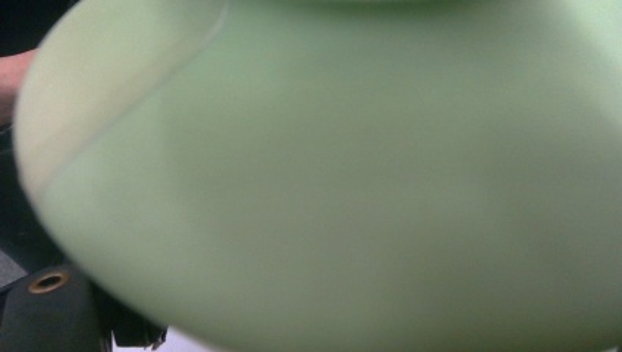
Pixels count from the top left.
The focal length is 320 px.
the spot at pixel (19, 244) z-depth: 39.8 centimeters.
